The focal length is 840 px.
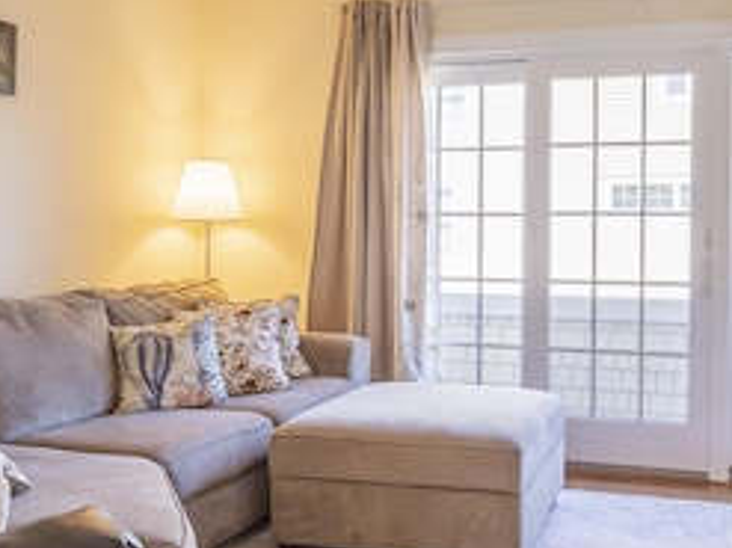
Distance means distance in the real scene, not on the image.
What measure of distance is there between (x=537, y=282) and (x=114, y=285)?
1.96 meters

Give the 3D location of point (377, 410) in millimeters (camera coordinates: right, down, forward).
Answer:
(64, 477, 3010)

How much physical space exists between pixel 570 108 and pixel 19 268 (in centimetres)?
244

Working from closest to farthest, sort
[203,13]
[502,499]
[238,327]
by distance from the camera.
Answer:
[502,499], [238,327], [203,13]

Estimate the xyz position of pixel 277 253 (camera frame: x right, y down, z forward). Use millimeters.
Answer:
(-421, -113, 4471)

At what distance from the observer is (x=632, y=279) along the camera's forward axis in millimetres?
3733

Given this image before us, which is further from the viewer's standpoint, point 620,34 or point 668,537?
point 620,34

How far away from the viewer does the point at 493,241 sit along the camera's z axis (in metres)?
4.05

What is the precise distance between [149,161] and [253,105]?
0.59 metres

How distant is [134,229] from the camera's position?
13.9 ft

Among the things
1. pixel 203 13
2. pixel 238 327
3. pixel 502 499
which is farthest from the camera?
pixel 203 13

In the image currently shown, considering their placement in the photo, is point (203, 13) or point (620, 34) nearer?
point (620, 34)

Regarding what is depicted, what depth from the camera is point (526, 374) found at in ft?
13.1

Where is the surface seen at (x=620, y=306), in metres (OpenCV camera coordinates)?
(1.20, 0.15, 3.77)

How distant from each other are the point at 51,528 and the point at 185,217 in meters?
2.77

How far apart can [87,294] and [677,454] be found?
103 inches

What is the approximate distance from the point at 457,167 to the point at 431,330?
31.9 inches

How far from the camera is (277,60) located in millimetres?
4395

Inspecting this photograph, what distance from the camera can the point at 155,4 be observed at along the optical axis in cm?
427

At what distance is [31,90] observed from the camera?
3665 mm

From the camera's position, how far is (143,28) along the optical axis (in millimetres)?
4209

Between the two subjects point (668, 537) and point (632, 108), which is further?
point (632, 108)

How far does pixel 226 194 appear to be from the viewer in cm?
426
